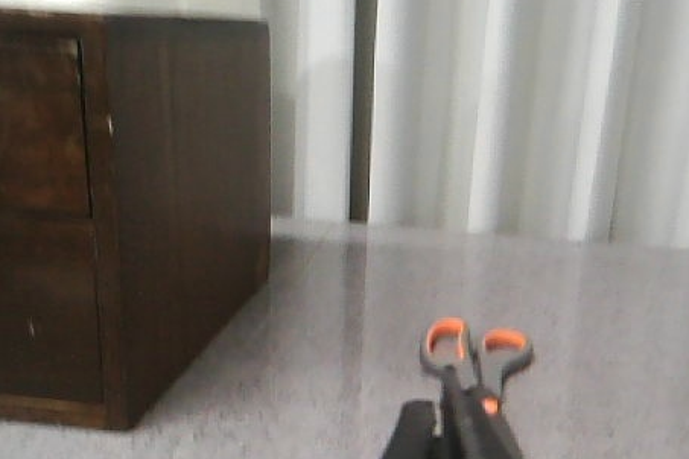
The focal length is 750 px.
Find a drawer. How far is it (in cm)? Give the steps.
Position in the image: (15, 85)
Edges: (19, 37), (19, 208)
Size in pixels = 208 - 37 = 171 px
Physical size ~ 8.0 cm
Distance = focal length * physical size / size in pixels = 750 * 8.0 / 171 = 35.1 cm
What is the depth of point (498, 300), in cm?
62.9
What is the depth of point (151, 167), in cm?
39.5
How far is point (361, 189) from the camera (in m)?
0.826
